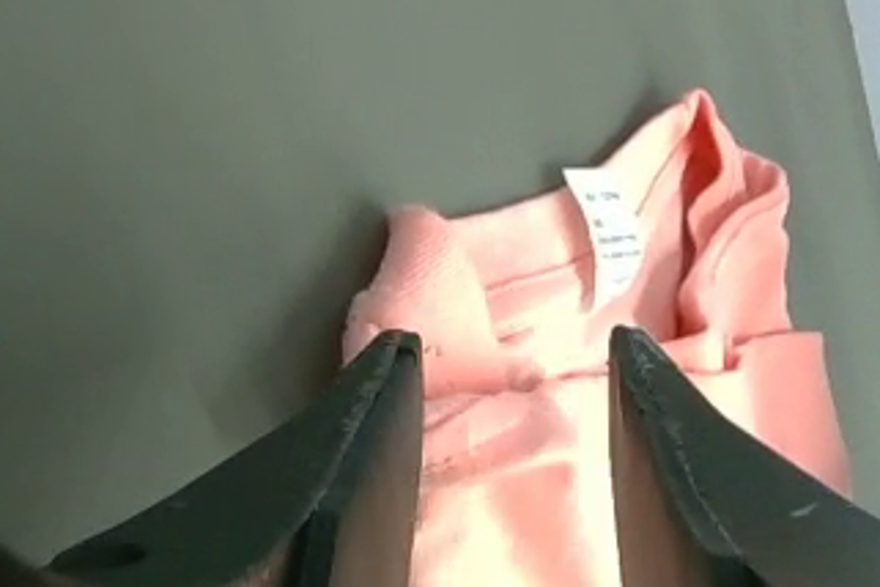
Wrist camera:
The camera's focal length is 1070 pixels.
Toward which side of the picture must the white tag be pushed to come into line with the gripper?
Left.

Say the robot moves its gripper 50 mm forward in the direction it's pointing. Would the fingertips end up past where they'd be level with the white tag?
No.

